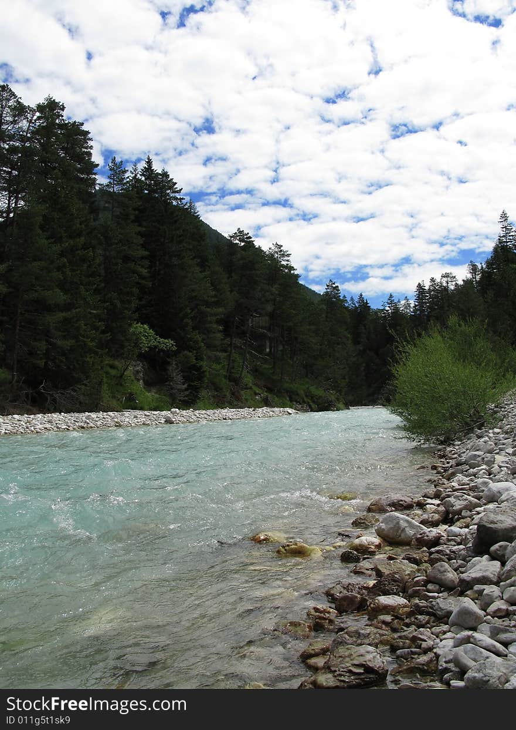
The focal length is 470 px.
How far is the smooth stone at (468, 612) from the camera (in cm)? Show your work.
Edges: (448, 620), (484, 620)
Actual size ≈ 25.5 cm
Size in pixels = 484 − 448 = 36 px
Depth = focal length × actual size ÷ size in pixels = 470 × 25.5 ÷ 36 = 332.9 cm
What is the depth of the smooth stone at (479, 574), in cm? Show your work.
Edges: (459, 579), (501, 570)
Actual size ≈ 36.7 cm
Size in pixels = √((501 − 459)² + (579 − 570)²) = 43 px
Depth = focal length × actual size ÷ size in pixels = 470 × 36.7 ÷ 43 = 401.1 cm
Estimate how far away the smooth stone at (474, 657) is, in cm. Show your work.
Edges: (452, 660), (497, 658)
Actual size ≈ 27.8 cm
Size in pixels = √((497 − 452)² + (660 − 658)²) = 45 px
Depth = focal length × actual size ÷ size in pixels = 470 × 27.8 ÷ 45 = 290.4 cm
